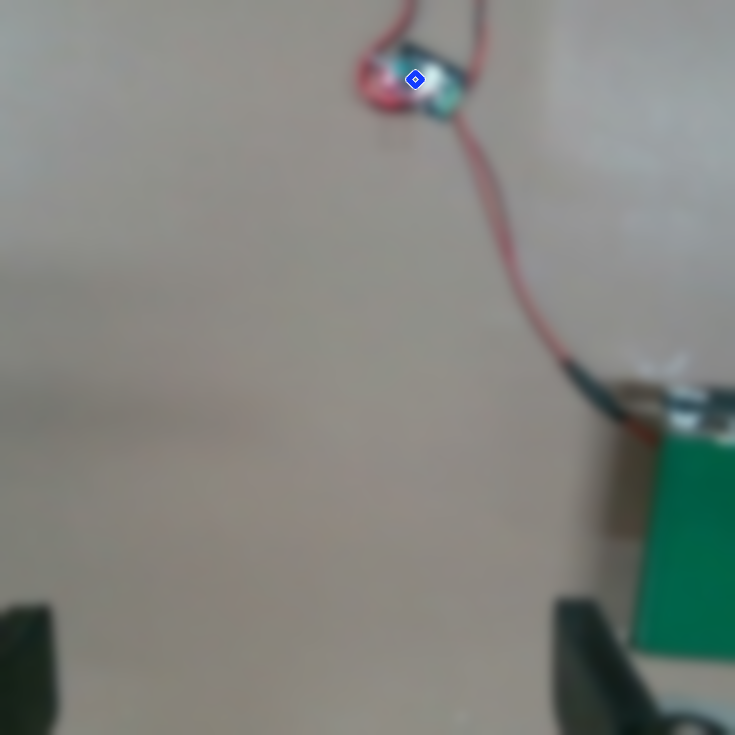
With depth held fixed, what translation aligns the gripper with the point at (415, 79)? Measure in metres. Go 0.045 m to the right and 0.174 m up.
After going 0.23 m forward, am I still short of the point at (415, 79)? yes
